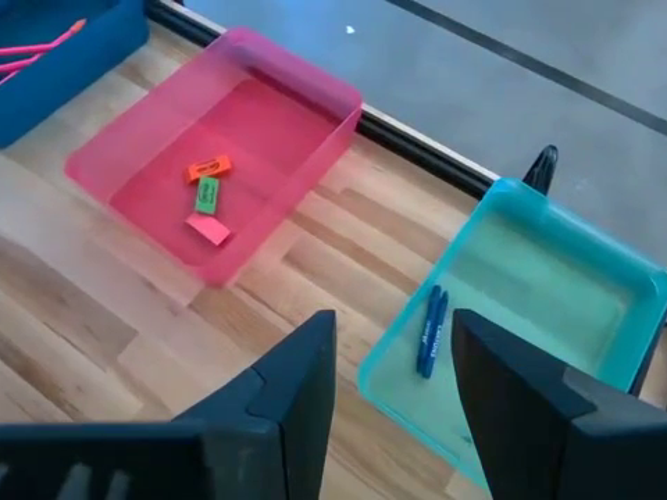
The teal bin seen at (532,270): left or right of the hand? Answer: Right.
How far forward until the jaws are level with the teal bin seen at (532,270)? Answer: 0.343 m.
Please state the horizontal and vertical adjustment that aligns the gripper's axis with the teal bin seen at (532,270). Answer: Right 0.173 m, down 0.130 m.
